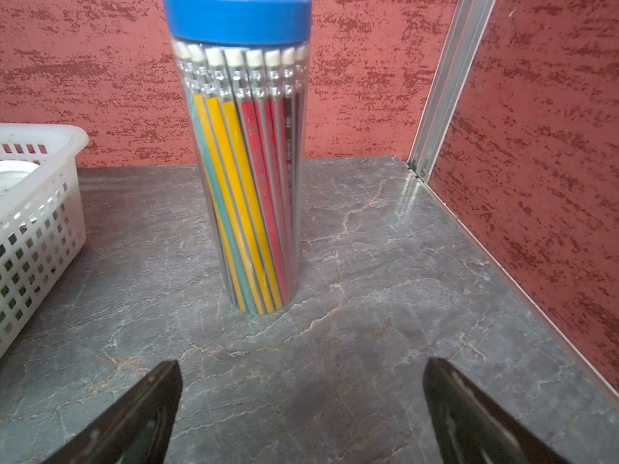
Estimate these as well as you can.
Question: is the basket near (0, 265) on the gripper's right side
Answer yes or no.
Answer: no

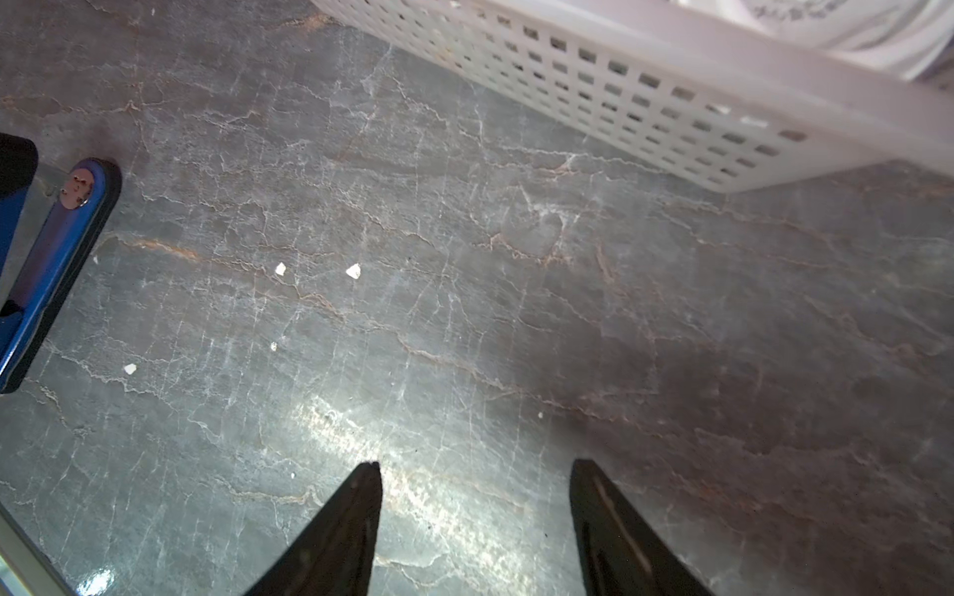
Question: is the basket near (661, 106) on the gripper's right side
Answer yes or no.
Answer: yes

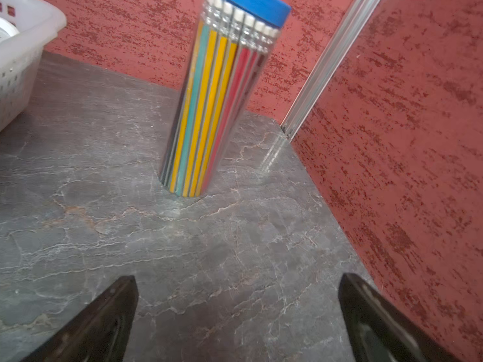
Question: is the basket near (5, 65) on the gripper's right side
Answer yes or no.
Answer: no

